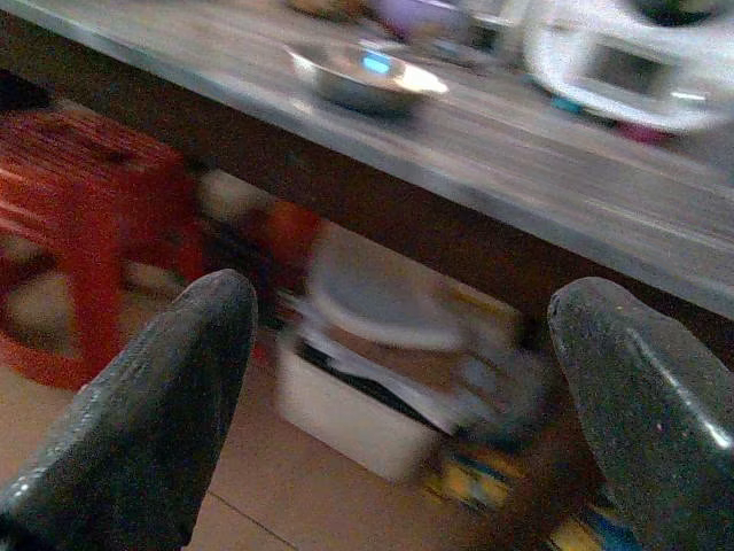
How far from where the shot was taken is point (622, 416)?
0.074 m

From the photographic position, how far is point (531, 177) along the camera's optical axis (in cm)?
36.7

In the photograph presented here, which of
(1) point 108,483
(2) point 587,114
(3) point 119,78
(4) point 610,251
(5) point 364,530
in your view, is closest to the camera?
(1) point 108,483

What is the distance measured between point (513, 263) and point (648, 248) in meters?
0.090

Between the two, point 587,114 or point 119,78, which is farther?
point 587,114

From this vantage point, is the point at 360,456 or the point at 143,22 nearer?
the point at 143,22

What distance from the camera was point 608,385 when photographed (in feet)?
0.256

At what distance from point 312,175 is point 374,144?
7.6 cm

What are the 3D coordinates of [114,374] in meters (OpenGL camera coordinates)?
(-0.034, -0.015, -0.063)

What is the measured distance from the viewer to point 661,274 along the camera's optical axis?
0.305 m

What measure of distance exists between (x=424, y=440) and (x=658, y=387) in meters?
0.783

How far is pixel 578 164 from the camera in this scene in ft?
1.425

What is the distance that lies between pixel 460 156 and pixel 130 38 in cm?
30.4

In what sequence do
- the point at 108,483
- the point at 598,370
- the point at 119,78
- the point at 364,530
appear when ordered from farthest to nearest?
the point at 364,530 → the point at 119,78 → the point at 598,370 → the point at 108,483

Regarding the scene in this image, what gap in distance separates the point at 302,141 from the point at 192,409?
1.100ft

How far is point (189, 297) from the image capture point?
8.2cm

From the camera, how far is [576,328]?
89mm

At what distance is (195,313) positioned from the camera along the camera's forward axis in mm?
76

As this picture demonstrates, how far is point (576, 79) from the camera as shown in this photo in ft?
2.031

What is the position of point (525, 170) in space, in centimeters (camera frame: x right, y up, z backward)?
(12.8, 7.9, -37.7)

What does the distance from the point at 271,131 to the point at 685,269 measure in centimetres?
31.9

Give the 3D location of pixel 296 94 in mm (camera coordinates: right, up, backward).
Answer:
(-60, 145, -390)

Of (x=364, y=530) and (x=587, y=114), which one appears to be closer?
(x=587, y=114)
